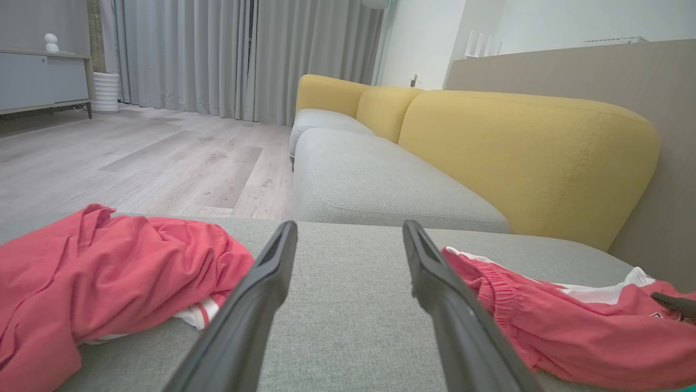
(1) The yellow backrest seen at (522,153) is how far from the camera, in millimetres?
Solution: 760mm
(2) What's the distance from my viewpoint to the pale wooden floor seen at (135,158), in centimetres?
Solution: 150.7cm
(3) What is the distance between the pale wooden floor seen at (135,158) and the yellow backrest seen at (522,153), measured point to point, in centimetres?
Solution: 189.7cm
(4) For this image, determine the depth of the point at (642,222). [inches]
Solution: 27.6in
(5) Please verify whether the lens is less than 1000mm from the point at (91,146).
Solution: no
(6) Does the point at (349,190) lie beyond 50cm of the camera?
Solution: yes
